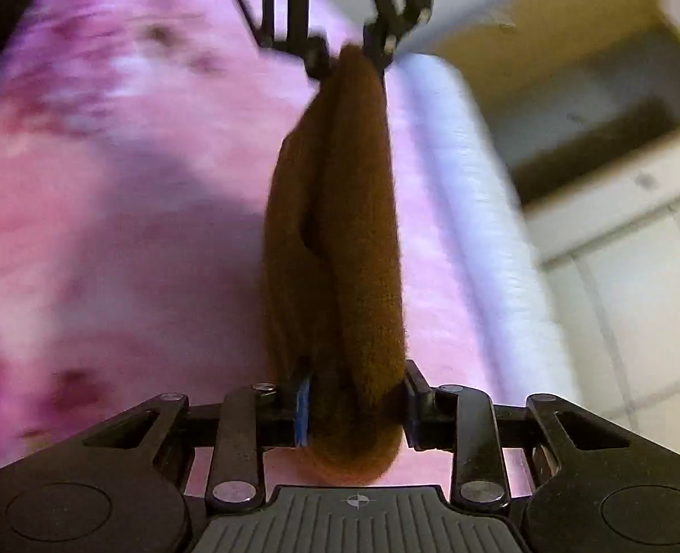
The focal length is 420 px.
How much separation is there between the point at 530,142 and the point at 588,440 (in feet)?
10.340

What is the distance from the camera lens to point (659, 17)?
1.496 m

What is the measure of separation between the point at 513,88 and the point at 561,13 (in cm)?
56.0

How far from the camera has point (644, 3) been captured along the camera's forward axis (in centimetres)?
142.7

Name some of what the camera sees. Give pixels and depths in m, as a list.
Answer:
- pink flowered bedspread [93, 194]: 0.238 m

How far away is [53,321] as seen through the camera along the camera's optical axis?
192 millimetres

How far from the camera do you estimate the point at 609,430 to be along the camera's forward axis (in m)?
0.068

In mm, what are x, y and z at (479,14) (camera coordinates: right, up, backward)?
(642, 1224, -1608)

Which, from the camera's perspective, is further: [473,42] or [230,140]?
[473,42]

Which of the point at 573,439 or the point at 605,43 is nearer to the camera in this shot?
the point at 573,439

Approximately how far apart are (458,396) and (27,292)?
22.2 centimetres

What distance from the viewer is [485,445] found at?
70mm

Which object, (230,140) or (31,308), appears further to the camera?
(230,140)

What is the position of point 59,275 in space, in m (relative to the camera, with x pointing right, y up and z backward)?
(-0.163, -0.001, -0.204)

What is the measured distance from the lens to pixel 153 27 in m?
0.336

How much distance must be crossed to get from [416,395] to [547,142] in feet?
10.207

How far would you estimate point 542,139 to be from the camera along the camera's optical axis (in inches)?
105.52

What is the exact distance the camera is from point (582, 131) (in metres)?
2.490
